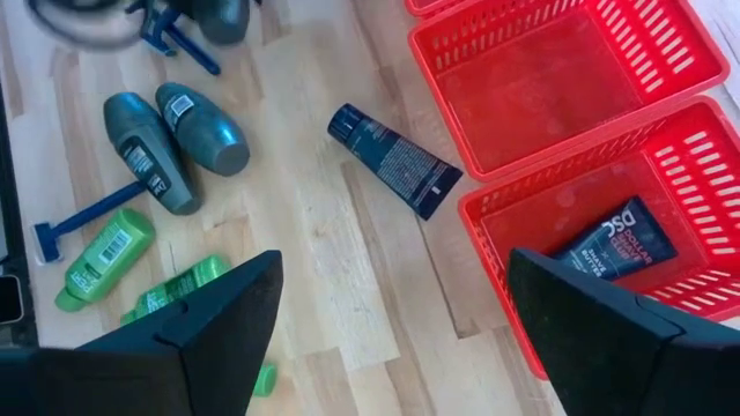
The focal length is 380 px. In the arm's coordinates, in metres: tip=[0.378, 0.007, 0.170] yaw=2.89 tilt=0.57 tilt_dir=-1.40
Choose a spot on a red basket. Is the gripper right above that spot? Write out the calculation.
Red basket: pixel (682, 173)
Spot straight below the gripper: (442, 270)
Gap right in the picture: about 0.154 m
Gap up in the picture: about 0.061 m
Picture right, in the arm's axes = (cos(yaw), sin(yaw)) = (cos(2.89), sin(2.89)) = (-0.969, 0.249)
Picture up, in the arm's axes = (-sin(yaw), cos(yaw)) = (-0.249, -0.969)
Move = gap right * picture right + gap up * picture up = 0.154 * (-0.969, 0.249) + 0.061 * (-0.249, -0.969) = (-0.164, -0.021) m
Target = tip + move = (0.378, 0.007) + (-0.164, -0.021) = (0.214, -0.014) m
Length of the move = sqrt((-0.164)^2 + (-0.021)^2) = 0.165 m
Lined up (within 0.02 m)? 0.165 >= 0.02, so no
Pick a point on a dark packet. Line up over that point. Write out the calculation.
Dark packet: pixel (613, 249)
Spot straight below the gripper: (442, 270)
Gap right in the picture: about 0.111 m
Gap up in the picture: about 0.014 m
Picture right, in the arm's axes = (cos(yaw), sin(yaw)) = (cos(2.89), sin(2.89)) = (-0.969, 0.249)
Picture up, in the arm's axes = (-sin(yaw), cos(yaw)) = (-0.249, -0.969)
Move = gap right * picture right + gap up * picture up = 0.111 * (-0.969, 0.249) + 0.014 * (-0.249, -0.969) = (-0.111, 0.014) m
Target = tip + move = (0.378, 0.007) + (-0.111, 0.014) = (0.267, 0.021) m
Length of the move = sqrt((-0.111)^2 + 0.014^2) = 0.112 m
Already lined up (within 0.02 m)? 0.112 >= 0.02, so no
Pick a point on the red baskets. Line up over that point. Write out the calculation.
Red baskets: pixel (555, 116)
Spot straight below the gripper: (442, 270)
Gap right in the picture: about 0.085 m
Gap up in the picture: about 0.112 m
Picture right, in the arm's axes = (cos(yaw), sin(yaw)) = (cos(2.89), sin(2.89)) = (-0.969, 0.249)
Picture up, in the arm's axes = (-sin(yaw), cos(yaw)) = (-0.249, -0.969)
Move = gap right * picture right + gap up * picture up = 0.085 * (-0.969, 0.249) + 0.112 * (-0.249, -0.969) = (-0.110, -0.087) m
Target = tip + move = (0.378, 0.007) + (-0.110, -0.087) = (0.268, -0.080) m
Length of the move = sqrt((-0.110)^2 + (-0.087)^2) = 0.140 m
Already lined up (within 0.02 m)? 0.140 >= 0.02, so no
